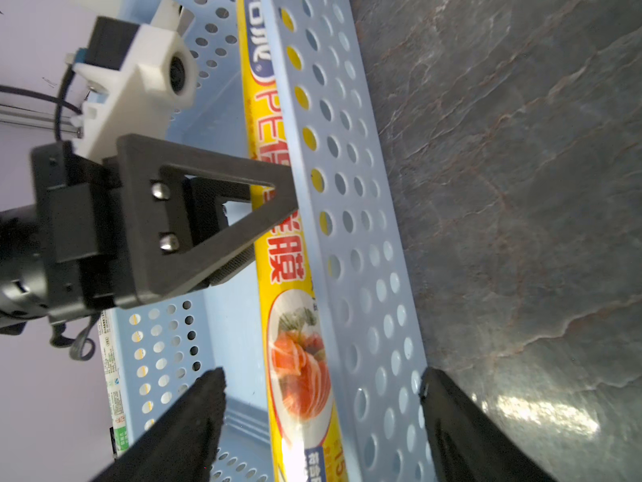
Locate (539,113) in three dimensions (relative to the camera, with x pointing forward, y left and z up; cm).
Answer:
(10.8, -8.8, 4.8)

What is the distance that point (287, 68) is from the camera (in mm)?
102

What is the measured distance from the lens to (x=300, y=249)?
0.381 feet

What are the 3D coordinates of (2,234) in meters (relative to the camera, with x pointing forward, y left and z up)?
(0.111, 0.133, 0.002)

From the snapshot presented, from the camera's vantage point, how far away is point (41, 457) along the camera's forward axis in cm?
56.9

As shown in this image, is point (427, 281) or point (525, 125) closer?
point (525, 125)

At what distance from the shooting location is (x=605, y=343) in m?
0.102

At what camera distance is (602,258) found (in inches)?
3.95

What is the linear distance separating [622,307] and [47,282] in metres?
0.203

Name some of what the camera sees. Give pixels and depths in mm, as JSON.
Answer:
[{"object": "perforated wall", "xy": [363, 271], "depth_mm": 112}, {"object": "roll", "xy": [295, 333], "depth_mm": 112}]

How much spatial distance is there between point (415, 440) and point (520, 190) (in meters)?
0.107

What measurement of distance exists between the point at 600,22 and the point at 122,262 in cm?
19.0

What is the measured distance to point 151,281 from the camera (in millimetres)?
92

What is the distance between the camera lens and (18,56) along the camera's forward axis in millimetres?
490

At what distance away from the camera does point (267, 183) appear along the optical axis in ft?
0.387

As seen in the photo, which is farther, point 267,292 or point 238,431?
point 238,431

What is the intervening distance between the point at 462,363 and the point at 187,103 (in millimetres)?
184

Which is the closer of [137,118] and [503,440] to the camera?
[503,440]
